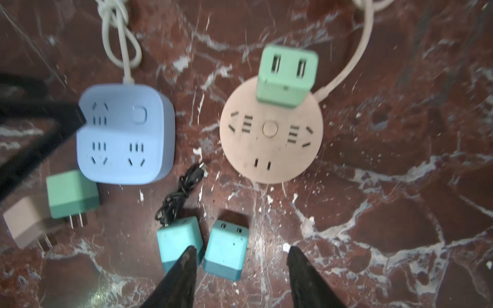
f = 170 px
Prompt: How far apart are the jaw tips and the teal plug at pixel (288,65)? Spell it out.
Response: Five inches

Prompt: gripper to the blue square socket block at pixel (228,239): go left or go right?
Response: Left

